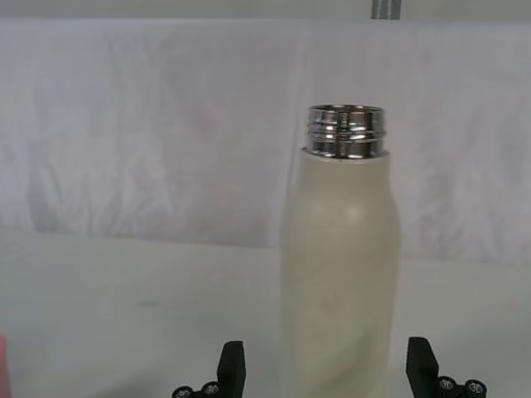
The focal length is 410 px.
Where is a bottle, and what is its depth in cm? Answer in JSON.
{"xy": [340, 229], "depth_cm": 19.4}
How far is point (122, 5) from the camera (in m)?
0.784
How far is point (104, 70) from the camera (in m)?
0.592
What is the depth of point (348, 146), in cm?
19.0
